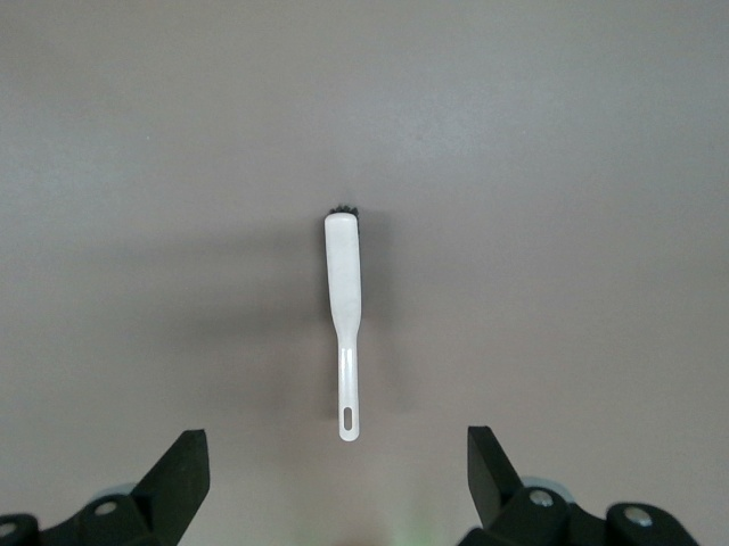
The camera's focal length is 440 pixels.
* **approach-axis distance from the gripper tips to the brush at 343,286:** 38.2 cm
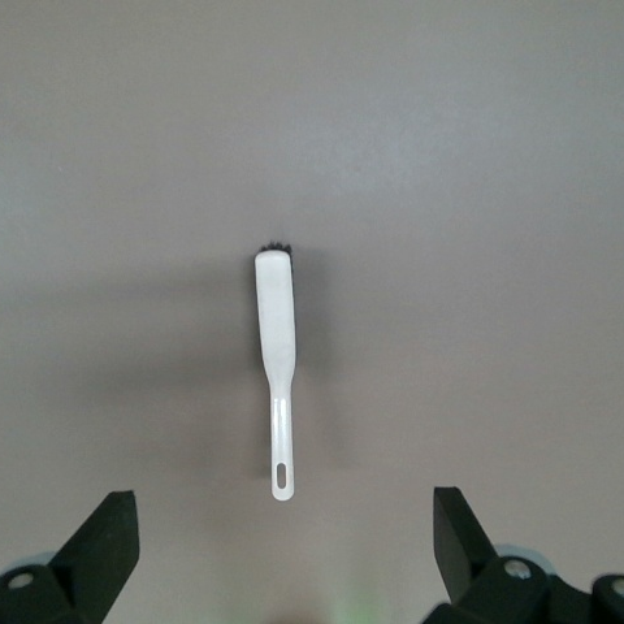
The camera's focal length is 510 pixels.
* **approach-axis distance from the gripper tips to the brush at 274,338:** 40.9 cm
